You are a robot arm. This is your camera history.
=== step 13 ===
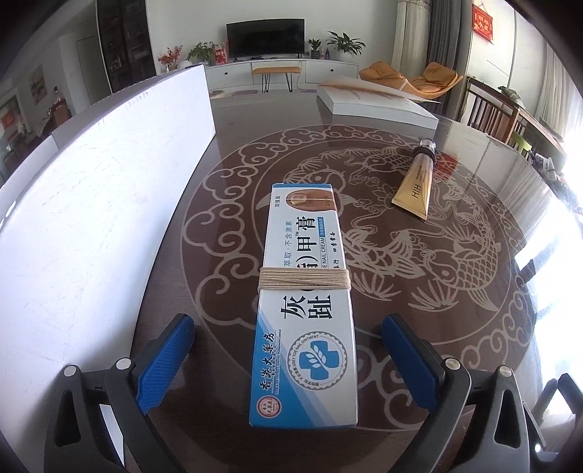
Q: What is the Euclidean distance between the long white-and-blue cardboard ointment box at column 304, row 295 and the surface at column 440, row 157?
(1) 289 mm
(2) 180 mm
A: 1
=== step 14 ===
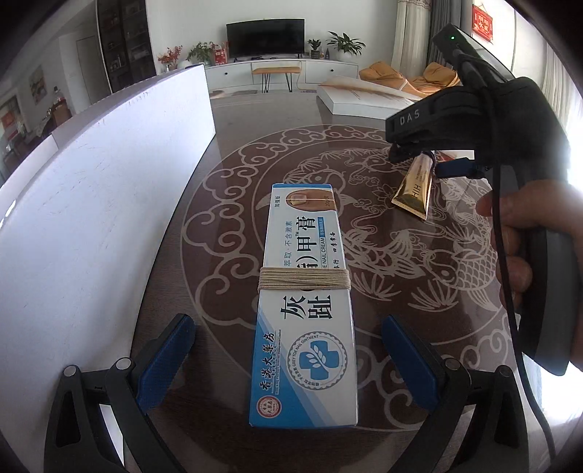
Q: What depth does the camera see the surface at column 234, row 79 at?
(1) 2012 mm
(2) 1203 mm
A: 1
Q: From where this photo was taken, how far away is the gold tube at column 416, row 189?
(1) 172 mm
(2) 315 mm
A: 1
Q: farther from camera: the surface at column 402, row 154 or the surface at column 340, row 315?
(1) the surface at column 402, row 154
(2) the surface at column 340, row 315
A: 1
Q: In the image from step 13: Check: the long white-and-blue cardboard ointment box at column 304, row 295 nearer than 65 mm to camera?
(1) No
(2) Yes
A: 1
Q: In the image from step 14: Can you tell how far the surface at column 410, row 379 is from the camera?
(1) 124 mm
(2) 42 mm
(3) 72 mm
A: 3
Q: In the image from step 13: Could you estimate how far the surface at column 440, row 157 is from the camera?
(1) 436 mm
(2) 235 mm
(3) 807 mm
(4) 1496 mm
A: 2
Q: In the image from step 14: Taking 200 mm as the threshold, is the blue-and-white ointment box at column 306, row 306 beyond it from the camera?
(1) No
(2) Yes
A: 1
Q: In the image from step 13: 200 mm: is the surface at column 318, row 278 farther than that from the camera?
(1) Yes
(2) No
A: 2
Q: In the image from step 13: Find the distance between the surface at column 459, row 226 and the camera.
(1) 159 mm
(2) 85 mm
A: 1
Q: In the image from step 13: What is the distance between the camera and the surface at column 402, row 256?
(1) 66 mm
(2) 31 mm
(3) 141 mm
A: 3
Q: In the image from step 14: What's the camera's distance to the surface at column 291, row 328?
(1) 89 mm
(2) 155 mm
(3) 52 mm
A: 1
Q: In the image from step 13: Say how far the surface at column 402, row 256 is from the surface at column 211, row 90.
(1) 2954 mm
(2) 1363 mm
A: 1
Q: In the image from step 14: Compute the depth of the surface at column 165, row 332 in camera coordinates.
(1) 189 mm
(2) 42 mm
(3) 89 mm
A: 3
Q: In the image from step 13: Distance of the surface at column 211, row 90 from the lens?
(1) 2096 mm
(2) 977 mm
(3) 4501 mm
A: 1
